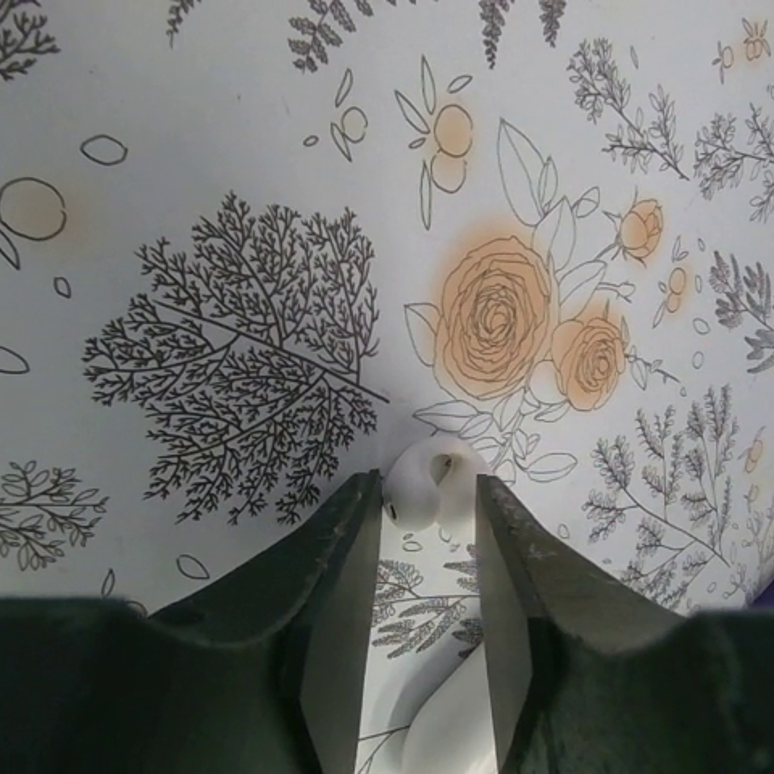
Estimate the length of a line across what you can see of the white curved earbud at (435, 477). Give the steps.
Physical size ≈ 2.0 cm
Opposite edges: (434, 522), (437, 435)
Size in the image = √((437 − 434)² + (522 − 435)²) = 87 px
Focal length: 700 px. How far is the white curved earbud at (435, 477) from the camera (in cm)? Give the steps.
Depth = focal length × physical size / size in the image = 700 × 2.0 / 87 = 16.1 cm
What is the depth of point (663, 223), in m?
0.197
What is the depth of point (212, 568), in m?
0.134
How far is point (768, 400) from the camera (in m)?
0.269
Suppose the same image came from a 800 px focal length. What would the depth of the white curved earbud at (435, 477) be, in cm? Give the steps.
Depth = focal length × physical size / size in the image = 800 × 2.0 / 87 = 18.4 cm
